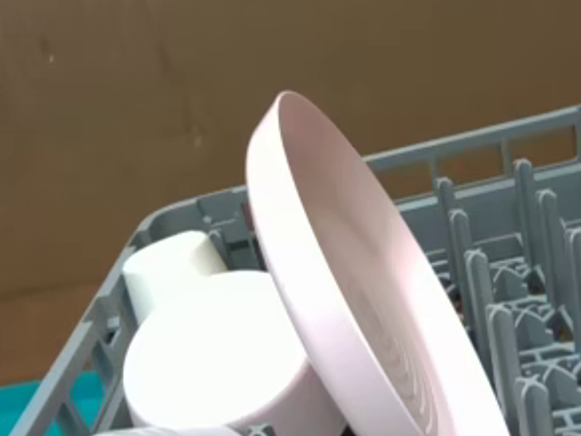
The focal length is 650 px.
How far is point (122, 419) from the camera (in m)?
0.353
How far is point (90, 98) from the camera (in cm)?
59.4
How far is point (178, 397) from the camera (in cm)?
29.0
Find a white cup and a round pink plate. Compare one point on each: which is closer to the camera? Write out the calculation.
White cup: at (178, 259), depth ≈ 38.7 cm
Round pink plate: at (337, 202), depth ≈ 31.3 cm
Compare the depths: 31.3 < 38.7
Closer: round pink plate
